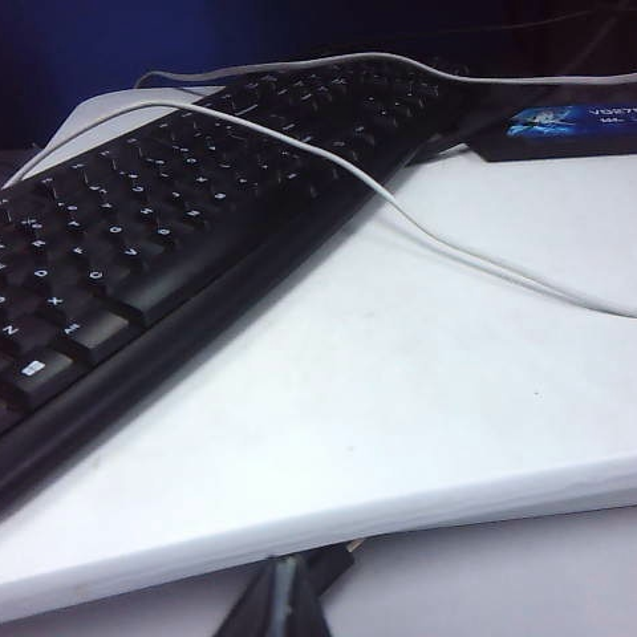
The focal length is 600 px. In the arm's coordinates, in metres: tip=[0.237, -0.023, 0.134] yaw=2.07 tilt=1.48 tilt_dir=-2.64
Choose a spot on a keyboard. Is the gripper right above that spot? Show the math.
Keyboard: at (134, 254)
Going straight down, the gripper lands: below the image
Gap right in the image: about -0.075 m
Gap up in the image: about 0.150 m
Image right, in the arm's axes = (cos(yaw), sin(yaw)) = (cos(2.07), sin(2.07)) = (-0.479, 0.878)
Image up, in the arm's axes = (-sin(yaw), cos(yaw)) = (-0.878, -0.479)
Move = gap right * image right + gap up * image up = -0.075 * (-0.479, 0.878) + 0.150 * (-0.878, -0.479) = (-0.096, -0.138) m
Target = tip + move = (0.237, -0.023) + (-0.096, -0.138) = (0.141, -0.161) m
Length of the move = sqrt((-0.096)^2 + (-0.138)^2) = 0.168 m
Lined up (within 0.02 m)? 0.168 >= 0.02, so no
